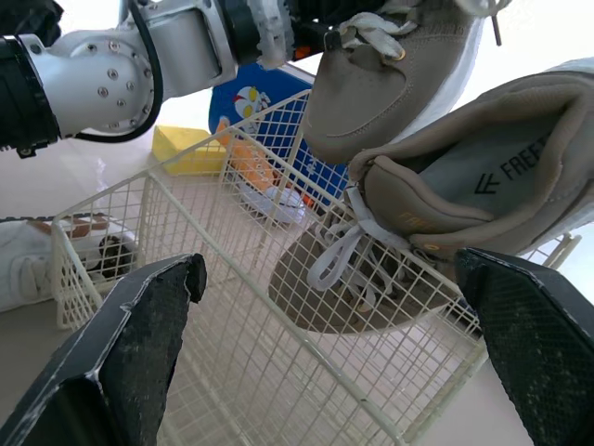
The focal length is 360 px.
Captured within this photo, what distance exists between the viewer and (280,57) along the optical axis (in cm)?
24.5

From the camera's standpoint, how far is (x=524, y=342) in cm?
7.4

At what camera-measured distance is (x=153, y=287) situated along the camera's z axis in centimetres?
7.5

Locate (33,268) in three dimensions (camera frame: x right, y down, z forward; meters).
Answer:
(-0.216, 0.034, 0.300)

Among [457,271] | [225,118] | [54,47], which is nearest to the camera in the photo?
[457,271]

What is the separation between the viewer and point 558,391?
6.4 cm

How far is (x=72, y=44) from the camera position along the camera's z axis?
213mm

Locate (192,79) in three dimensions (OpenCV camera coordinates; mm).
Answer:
(-69, -100, 245)

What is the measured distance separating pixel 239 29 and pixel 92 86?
0.324ft

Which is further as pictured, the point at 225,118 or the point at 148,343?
the point at 225,118

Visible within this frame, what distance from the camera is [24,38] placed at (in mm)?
204

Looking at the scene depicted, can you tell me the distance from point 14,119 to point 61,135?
2.5 centimetres

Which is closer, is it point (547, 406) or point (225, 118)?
point (547, 406)

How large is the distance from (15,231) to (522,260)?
36.8cm

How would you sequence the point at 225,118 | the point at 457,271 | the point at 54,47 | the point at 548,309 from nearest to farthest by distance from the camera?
the point at 548,309
the point at 457,271
the point at 54,47
the point at 225,118

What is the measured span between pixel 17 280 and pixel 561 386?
14.02 inches

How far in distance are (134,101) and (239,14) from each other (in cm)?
8.9

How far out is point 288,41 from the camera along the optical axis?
0.791 ft

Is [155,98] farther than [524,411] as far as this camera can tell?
Yes

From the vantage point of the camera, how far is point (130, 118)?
0.241 m

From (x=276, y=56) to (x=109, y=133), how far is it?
0.410 feet

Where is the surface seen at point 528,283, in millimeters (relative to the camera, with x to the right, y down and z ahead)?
(48, 12, 73)

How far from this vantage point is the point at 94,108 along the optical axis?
22.4 centimetres
